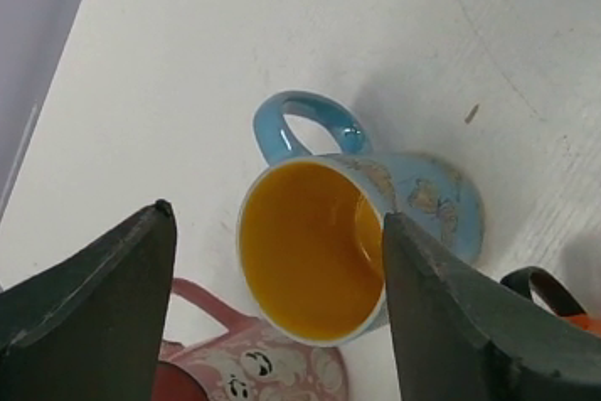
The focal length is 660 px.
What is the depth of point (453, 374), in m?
0.083
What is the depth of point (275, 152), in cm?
31.9
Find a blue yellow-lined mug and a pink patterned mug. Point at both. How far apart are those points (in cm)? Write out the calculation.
Blue yellow-lined mug: at (308, 229), depth: about 35.6 cm
Pink patterned mug: at (249, 398), depth: about 34.6 cm
Gap in the image plane: about 9.2 cm
Depth gap = 35.6 - 34.6 = 1.0 cm
Straight-line distance = sqrt(gap in the image plane^2 + depth gap^2) = sqrt(9.2^2 + 1.0^2) = 9.3 cm
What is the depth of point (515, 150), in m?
0.355
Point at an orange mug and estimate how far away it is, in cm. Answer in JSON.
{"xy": [559, 294], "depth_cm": 31.0}
